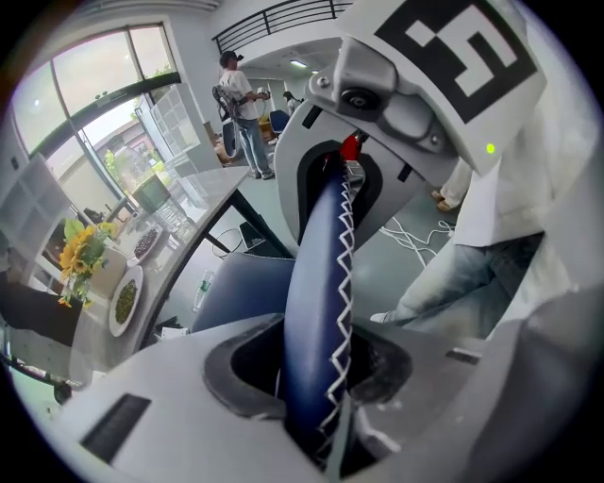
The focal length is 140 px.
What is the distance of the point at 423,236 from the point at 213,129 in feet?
14.772

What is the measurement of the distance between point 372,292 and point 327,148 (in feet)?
2.995

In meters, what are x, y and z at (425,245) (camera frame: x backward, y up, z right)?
(-0.898, -0.025, 0.932)

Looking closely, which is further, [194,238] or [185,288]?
[185,288]

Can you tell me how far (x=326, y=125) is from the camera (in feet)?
0.232

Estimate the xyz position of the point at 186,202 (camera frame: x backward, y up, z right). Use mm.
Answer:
(-341, 118, -344)

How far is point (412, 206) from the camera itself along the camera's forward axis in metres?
1.154

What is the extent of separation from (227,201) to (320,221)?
0.352 m

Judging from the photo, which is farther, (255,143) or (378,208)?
(255,143)

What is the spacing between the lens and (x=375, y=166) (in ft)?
0.255

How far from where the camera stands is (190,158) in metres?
1.791

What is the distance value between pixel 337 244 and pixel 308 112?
0.083 m

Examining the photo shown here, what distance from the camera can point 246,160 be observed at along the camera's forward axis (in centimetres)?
272.5

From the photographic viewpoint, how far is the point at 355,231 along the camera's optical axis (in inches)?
4.22

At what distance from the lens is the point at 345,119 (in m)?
0.065

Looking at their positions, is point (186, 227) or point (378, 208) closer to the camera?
point (378, 208)

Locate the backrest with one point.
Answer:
(315, 284)

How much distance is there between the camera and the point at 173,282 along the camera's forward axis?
197 millimetres
